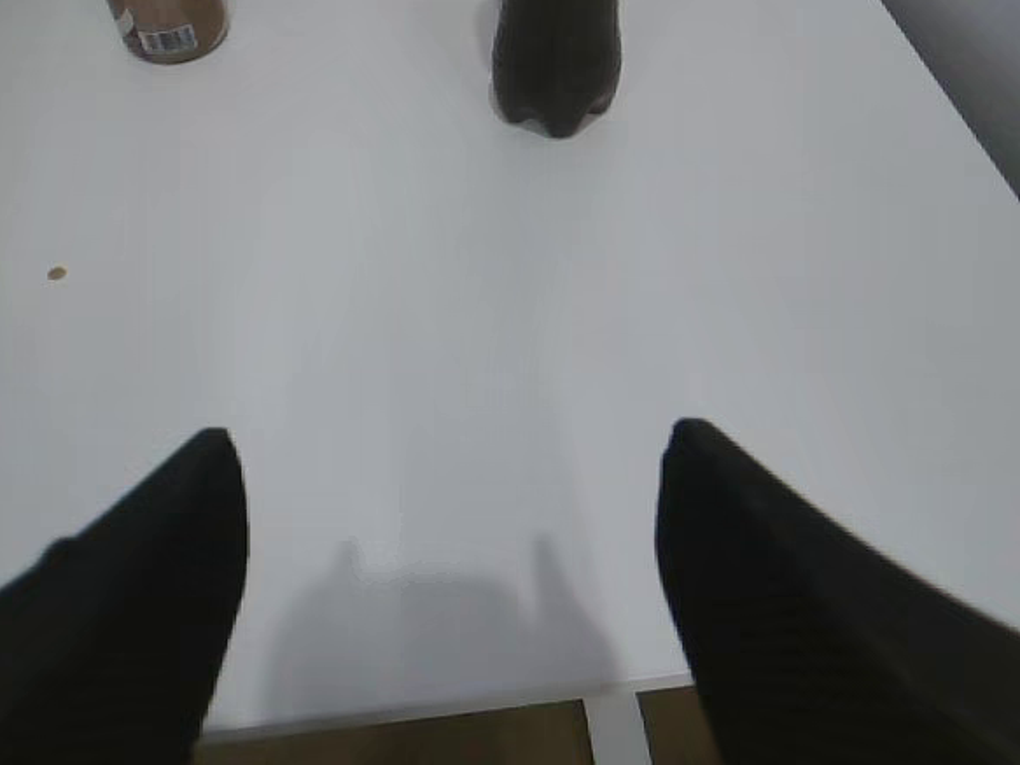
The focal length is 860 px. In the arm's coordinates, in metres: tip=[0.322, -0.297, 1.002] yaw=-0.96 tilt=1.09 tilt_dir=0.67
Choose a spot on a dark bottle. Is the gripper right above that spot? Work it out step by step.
Dark bottle: at (557, 23)
Spot straight below the gripper: (506, 750)
Offset right in the picture ≈ 0.036 m
Offset up in the picture ≈ 0.252 m
Picture right, in the arm's axes = (cos(yaw), sin(yaw)) = (cos(-0.96), sin(-0.96)) = (0.574, -0.819)
Picture up, in the arm's axes = (-sin(yaw), cos(yaw)) = (0.819, 0.574)
Move = offset right × picture right + offset up × picture up = 0.036 × (0.574, -0.819) + 0.252 × (0.819, 0.574) = (0.227, 0.115) m
Goal = tip + move = (0.322, -0.297) + (0.227, 0.115) = (0.549, -0.182) m
Length of the move = √(0.227² + 0.115²) = 0.254 m
Lined up (within 0.02 m)? 0.254 ≥ 0.02, so no
